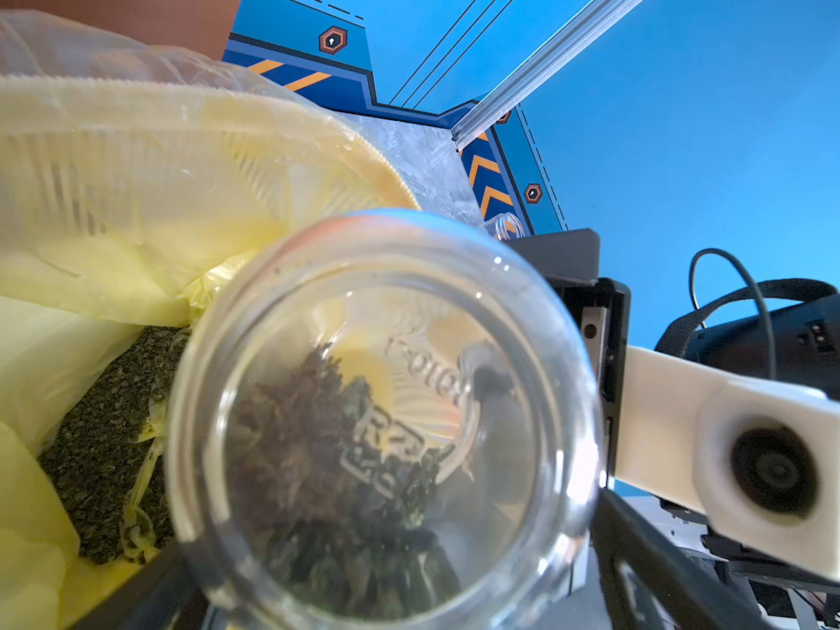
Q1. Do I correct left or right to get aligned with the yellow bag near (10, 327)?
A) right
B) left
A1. B)

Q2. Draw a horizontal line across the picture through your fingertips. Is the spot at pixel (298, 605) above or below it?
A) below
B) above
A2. A)

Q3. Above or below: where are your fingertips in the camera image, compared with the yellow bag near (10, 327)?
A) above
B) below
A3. B)

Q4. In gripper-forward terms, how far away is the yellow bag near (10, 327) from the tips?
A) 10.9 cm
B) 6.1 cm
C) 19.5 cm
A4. A)

